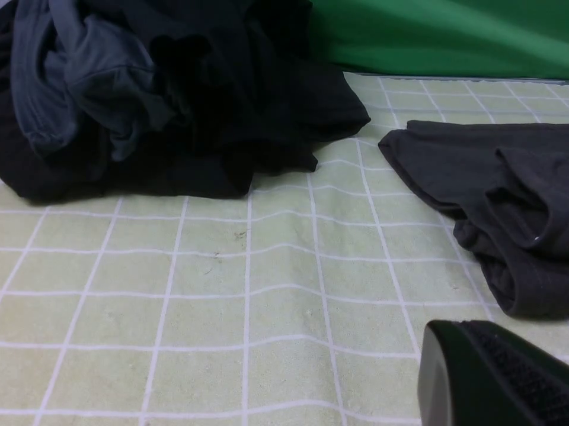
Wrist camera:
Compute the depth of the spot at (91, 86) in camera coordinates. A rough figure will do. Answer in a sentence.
Its depth is about 33 centimeters.
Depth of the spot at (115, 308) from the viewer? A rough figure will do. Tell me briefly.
Roughly 31 centimeters.
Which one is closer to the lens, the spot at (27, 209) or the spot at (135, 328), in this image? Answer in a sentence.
I'd say the spot at (135, 328).
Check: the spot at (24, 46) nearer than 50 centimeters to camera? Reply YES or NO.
YES
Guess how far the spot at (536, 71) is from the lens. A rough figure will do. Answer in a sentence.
It's 64 centimeters away.
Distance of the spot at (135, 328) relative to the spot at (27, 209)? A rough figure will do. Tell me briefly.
Straight line: 15 centimeters.
